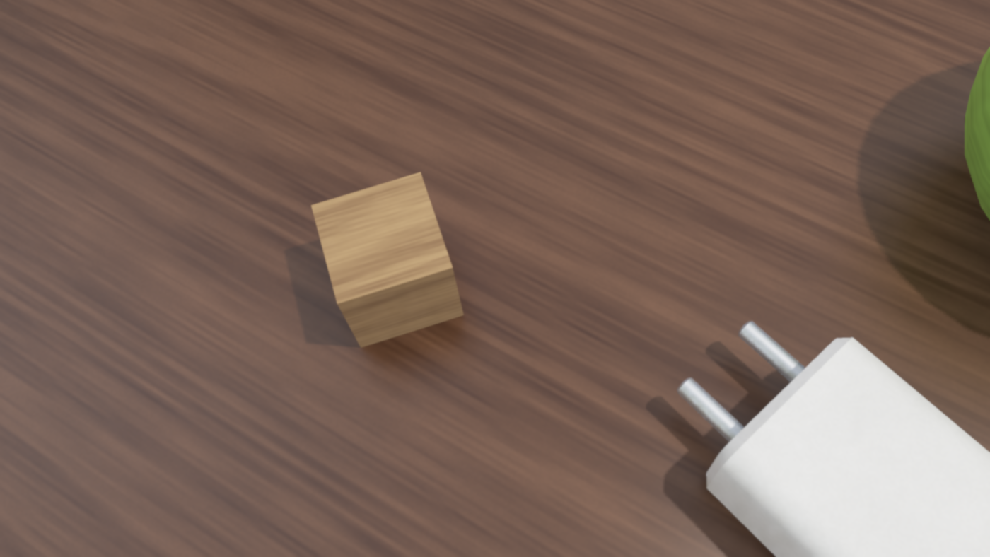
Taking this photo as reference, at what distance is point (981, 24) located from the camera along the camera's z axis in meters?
0.241

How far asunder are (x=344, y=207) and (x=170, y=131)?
0.074m

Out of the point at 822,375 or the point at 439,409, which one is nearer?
the point at 822,375

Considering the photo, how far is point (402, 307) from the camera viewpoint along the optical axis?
0.653ft

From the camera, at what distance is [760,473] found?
16.7 centimetres

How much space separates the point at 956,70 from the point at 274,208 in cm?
18.2

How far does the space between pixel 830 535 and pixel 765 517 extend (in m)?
0.012

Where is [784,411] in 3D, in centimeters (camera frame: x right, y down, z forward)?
(5.6, 2.6, 17.2)

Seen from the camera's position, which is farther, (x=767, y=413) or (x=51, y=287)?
(x=51, y=287)

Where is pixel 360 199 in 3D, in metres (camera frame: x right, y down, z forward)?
(-0.030, -0.018, 0.199)

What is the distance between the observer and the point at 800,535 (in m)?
0.164

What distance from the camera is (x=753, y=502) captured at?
0.557ft

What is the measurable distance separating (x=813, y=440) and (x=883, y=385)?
18mm

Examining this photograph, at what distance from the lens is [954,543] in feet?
0.524

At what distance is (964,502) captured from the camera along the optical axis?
0.163m

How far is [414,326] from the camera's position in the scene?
0.689 ft

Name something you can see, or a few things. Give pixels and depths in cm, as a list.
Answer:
- plug [848,462]: 16.7 cm

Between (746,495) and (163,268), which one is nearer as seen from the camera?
(746,495)
